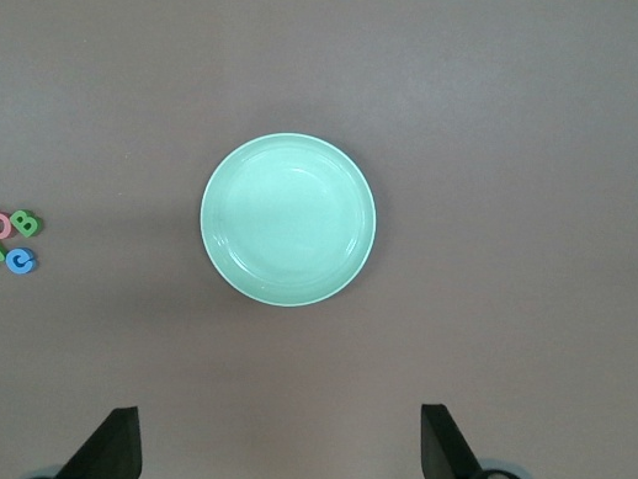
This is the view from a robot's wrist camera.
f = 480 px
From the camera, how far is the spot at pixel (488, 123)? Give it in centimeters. Maybe 53.9 centimeters.
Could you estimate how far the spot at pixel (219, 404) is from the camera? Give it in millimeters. Around 611 millimeters.
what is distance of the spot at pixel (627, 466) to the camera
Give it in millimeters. Around 624 millimeters.
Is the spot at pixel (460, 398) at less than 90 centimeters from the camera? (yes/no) Yes
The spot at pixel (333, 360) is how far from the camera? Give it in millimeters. Its depth is about 598 millimeters.
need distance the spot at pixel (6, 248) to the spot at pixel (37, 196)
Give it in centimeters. My estimate is 7.9 centimeters.
